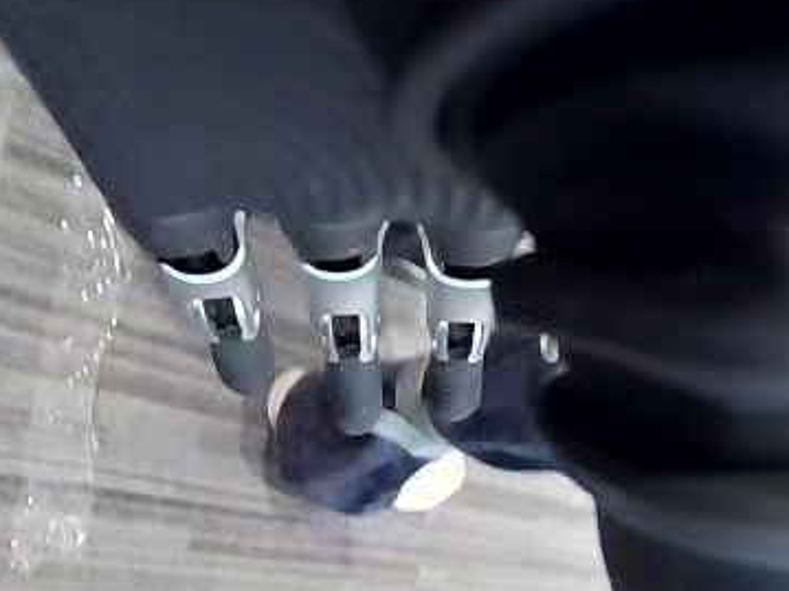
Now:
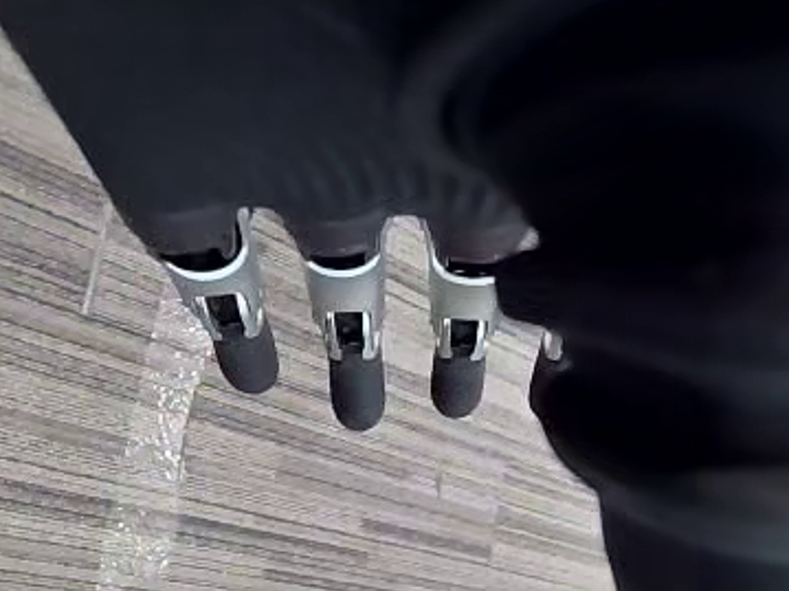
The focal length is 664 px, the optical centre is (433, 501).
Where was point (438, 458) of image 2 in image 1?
hidden
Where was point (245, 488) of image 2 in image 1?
[164, 458]
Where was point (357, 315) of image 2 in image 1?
on the gripper
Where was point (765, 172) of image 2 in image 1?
on the gripper
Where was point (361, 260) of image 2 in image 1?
on the gripper
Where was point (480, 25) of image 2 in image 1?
on the gripper
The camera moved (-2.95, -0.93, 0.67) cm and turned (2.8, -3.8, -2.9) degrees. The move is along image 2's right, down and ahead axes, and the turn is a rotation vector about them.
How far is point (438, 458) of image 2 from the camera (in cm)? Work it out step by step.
Match in image 1: hidden, so can't triangulate
Estimated depth ≈ 73.7 cm
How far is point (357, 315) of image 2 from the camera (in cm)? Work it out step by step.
Match in image 1: it moves with the camera, so can't triangulate
Estimated depth ≈ 15.9 cm
